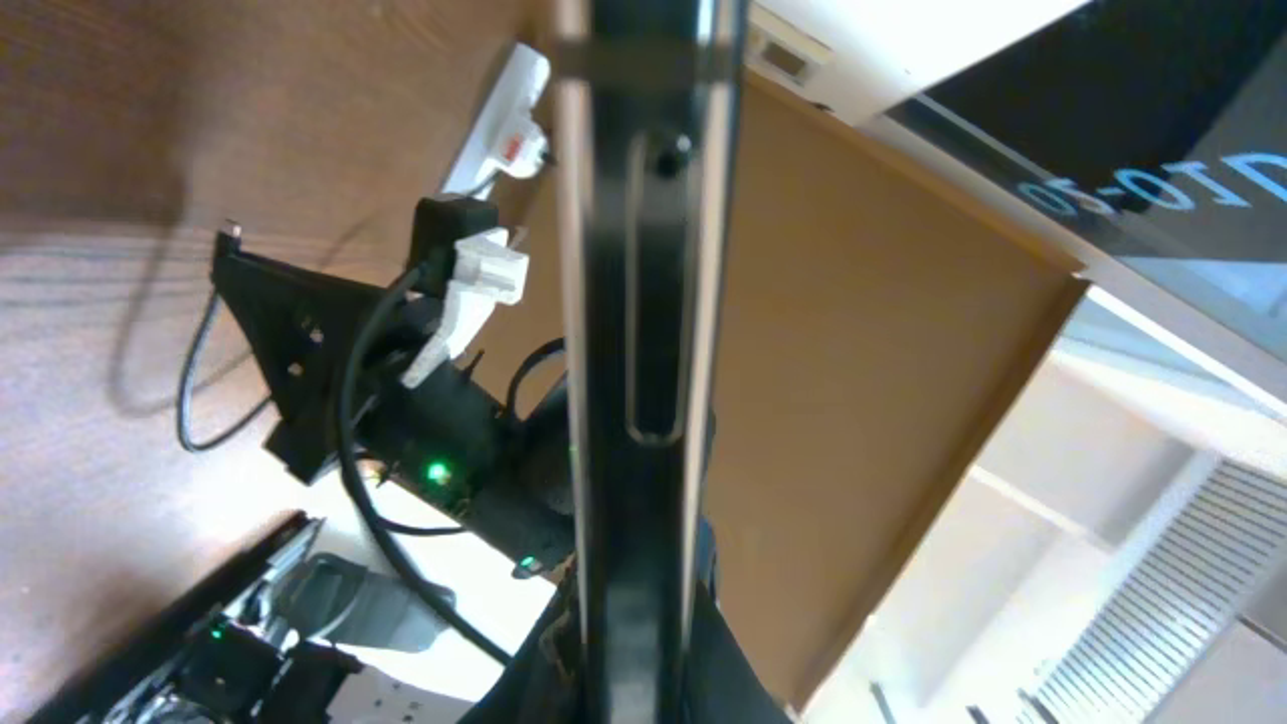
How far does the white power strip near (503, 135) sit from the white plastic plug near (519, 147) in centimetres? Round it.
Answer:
approx. 2 cm
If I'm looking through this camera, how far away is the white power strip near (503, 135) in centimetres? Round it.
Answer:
approx. 57 cm
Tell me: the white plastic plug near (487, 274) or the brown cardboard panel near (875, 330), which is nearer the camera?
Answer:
the white plastic plug
